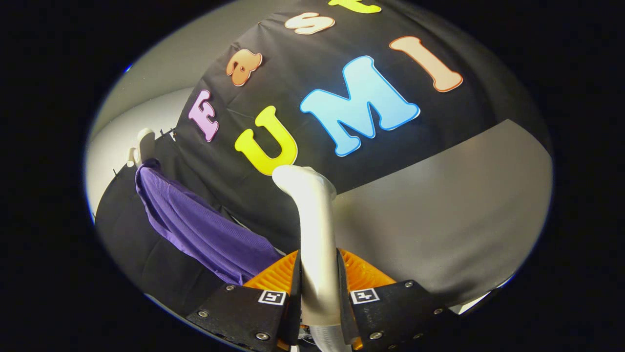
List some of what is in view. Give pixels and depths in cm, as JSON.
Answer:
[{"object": "black cloth wall", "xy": [312, 161], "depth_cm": 65.9}, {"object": "garment steamer", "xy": [315, 234], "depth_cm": 12.0}, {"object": "purple garment", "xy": [205, 230], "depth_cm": 23.9}, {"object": "grey panel", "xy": [439, 210], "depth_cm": 18.3}]

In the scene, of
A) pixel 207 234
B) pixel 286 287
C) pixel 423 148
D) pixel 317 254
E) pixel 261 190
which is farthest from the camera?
pixel 261 190

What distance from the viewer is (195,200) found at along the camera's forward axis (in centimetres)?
24.2

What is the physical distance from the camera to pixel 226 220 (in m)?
0.267

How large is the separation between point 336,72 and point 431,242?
597 millimetres

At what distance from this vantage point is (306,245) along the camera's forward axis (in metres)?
0.117

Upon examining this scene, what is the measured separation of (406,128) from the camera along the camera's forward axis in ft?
1.471

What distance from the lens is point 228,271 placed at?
0.271m

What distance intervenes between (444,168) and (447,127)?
12.41 inches

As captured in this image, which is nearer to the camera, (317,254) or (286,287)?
(286,287)

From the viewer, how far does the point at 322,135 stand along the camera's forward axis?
0.590 metres

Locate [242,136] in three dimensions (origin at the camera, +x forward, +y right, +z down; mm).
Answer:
(699, -369, -258)

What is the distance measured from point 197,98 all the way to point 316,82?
0.763m

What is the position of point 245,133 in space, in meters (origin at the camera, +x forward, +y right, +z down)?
(0.686, -0.350, -0.270)

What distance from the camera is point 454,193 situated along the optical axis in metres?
0.180

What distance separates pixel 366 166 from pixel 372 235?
15.72 inches

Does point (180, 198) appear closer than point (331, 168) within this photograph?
Yes

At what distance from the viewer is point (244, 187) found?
852 mm
